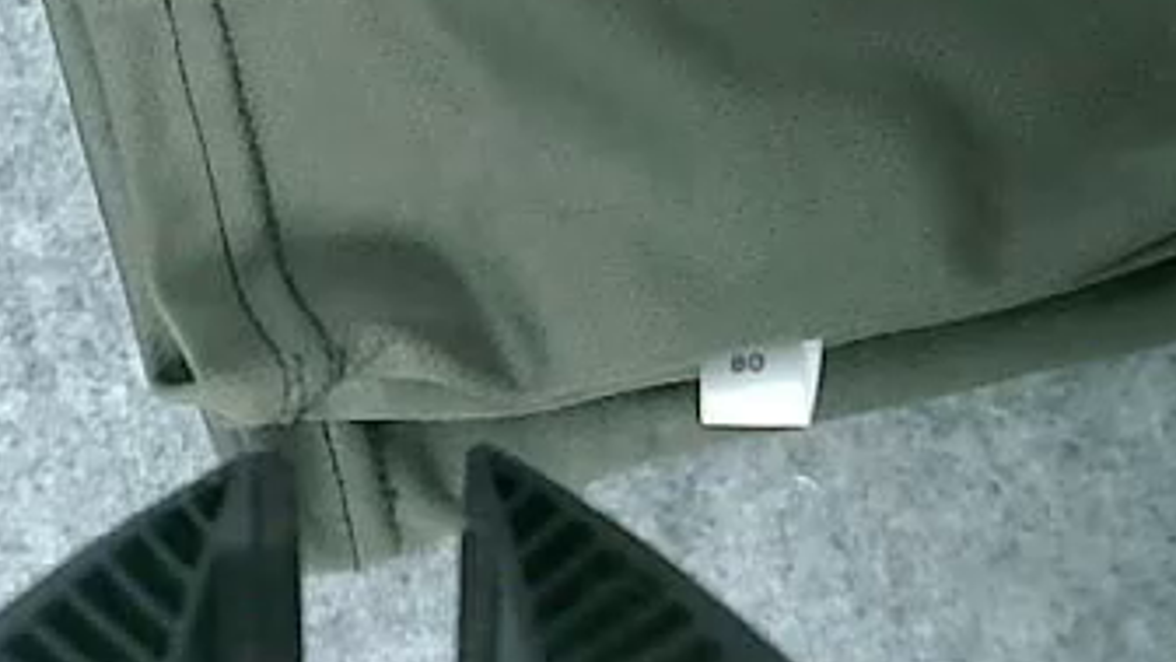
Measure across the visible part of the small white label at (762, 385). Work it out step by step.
True size ≈ 1.7 cm
Opposite edges: (698, 385), (817, 385)
Size in the image = 817 - 698 = 119 px
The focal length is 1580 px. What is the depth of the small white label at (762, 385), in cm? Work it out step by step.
Distance from the camera = focal length · true size / size in the image = 1580 · 1.7 / 119 = 22.6 cm
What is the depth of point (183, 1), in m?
0.225
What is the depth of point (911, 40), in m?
0.218
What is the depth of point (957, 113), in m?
0.218
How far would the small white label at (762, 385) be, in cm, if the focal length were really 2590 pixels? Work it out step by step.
Distance from the camera = focal length · true size / size in the image = 2590 · 1.7 / 119 = 37.0 cm
